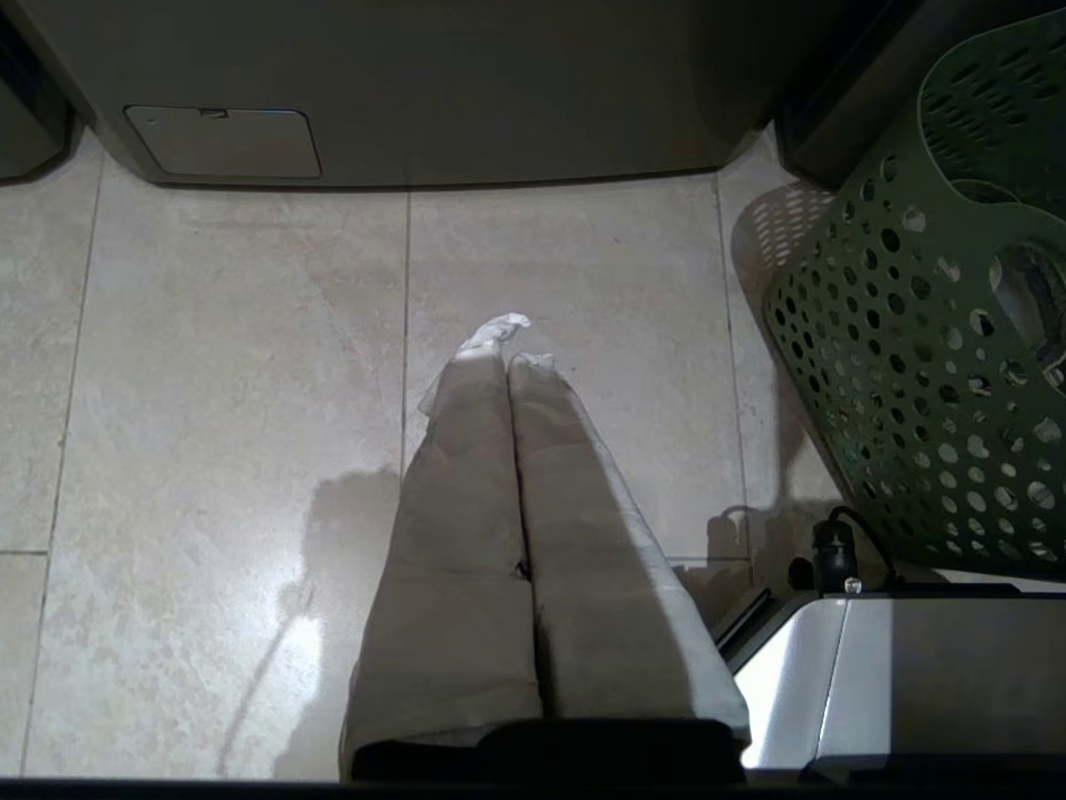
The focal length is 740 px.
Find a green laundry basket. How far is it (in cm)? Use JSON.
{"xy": [956, 311], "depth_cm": 49.0}
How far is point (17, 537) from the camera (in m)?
0.68
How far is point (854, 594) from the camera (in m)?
0.45
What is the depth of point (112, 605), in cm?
66.3
